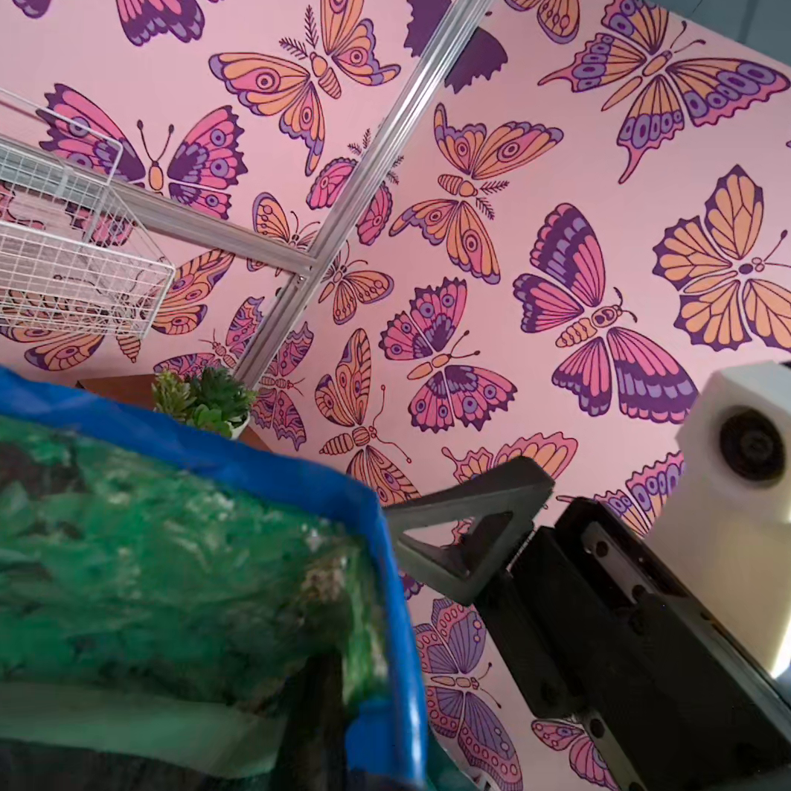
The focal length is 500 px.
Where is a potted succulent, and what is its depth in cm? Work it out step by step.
Location: (207, 400)
Edges: (154, 381), (249, 410)
Apparent size = sqrt((249 - 154)**2 + (410 - 381)**2) = 99 px
Real size ~ 10.6 cm
Depth = focal length * real size / apparent size = 500 * 10.6 / 99 = 53.5 cm
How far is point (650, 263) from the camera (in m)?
0.641
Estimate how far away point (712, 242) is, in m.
0.608
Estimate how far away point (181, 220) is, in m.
0.621
